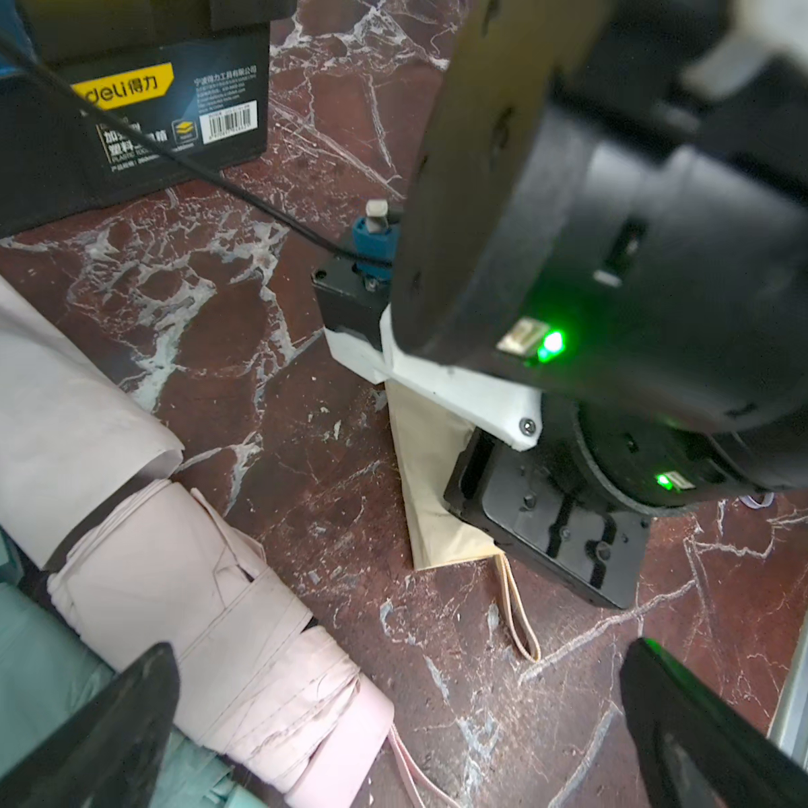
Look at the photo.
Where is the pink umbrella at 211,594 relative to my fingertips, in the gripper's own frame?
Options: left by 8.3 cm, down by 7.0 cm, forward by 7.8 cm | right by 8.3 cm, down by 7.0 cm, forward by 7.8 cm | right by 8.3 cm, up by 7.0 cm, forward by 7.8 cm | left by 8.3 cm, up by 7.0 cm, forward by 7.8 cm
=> left by 8.3 cm, down by 7.0 cm, forward by 7.8 cm
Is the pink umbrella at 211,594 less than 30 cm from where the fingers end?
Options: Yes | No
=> Yes
